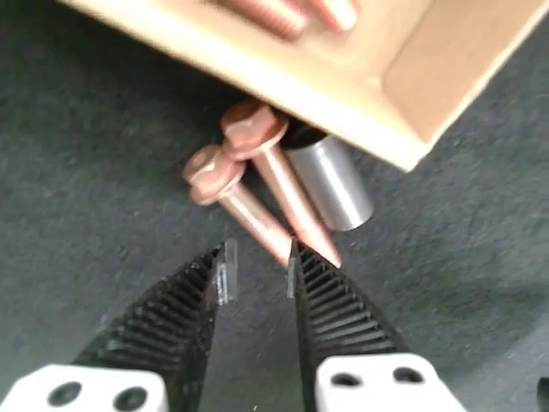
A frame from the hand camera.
> what is distance between the spot at pixel (114, 341) and the grey sleeve at (330, 184)
Reply in plain English.
Around 6.8cm, point to point.
> Give me the direct distance from the spot at pixel (245, 394) to the spot at pixel (103, 320). Reply in plain English.
My estimate is 7.1cm.
> What's the z-distance of the grey sleeve at (330, 184) from the camera? Reply in plain English.
Depth: 11.3cm.
> Of the spot at pixel (509, 94) and the spot at pixel (245, 394), which one is farther from the camera? Reply in plain English.
Probably the spot at pixel (245, 394).
> Depth of the spot at pixel (286, 322) from the viewer? Reply in plain English.
It's about 15.5cm away.
> Could you check if the spot at pixel (252, 190) is closer to the camera than 6.1cm? Write 1 for yes and 0 for no.
0
> Compute the depth of the spot at pixel (256, 310) in camera coordinates. Reply in plain English.
Roughly 15.2cm from the viewpoint.
> From the viewpoint of this shot, is the spot at pixel (114, 341) under 3.9cm away? Write 1 for yes and 0 for no.
0
